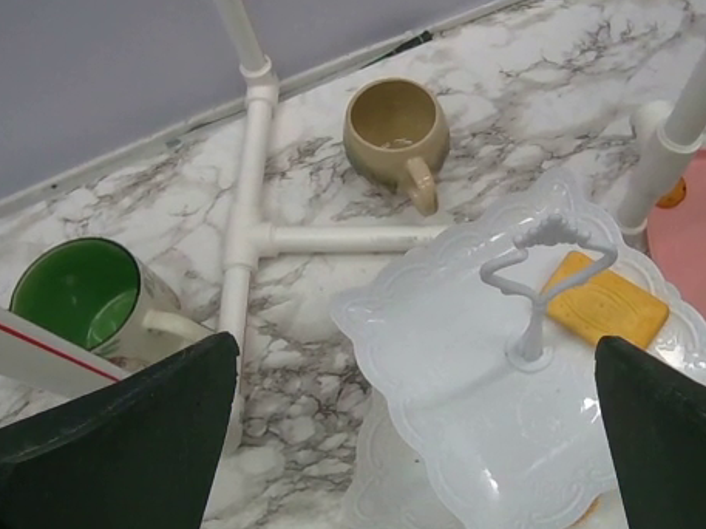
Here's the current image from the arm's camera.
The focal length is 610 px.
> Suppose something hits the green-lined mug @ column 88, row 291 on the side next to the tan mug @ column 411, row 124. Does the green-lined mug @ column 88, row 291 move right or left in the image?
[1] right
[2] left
[2]
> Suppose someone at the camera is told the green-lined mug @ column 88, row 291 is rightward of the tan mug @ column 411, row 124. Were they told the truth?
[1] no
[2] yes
[1]
